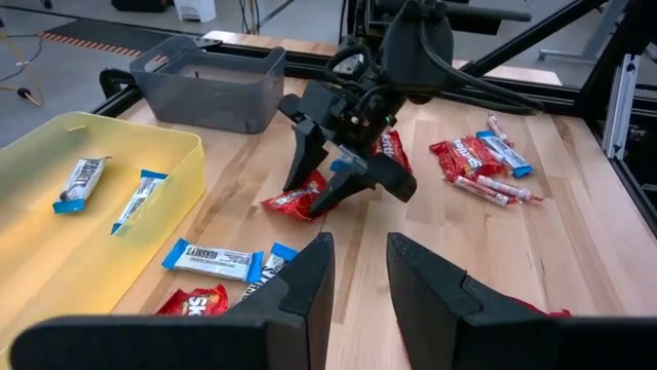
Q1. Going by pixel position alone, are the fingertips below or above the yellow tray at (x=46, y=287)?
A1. The fingertips appear above the yellow tray at (x=46, y=287) in the photo.

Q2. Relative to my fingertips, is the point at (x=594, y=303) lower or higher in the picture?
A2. The point at (x=594, y=303) is lower in the picture.

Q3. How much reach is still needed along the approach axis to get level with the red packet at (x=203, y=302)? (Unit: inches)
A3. 5.4in from the fingertips.

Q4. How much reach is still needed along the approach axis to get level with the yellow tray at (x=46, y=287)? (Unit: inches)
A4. 6.0in from the fingertips.

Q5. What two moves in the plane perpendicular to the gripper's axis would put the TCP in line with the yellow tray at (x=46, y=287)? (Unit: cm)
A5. It's 26.9cm to the left and 13.1cm down in the gripper's frame.

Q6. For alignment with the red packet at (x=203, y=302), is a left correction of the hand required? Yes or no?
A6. yes

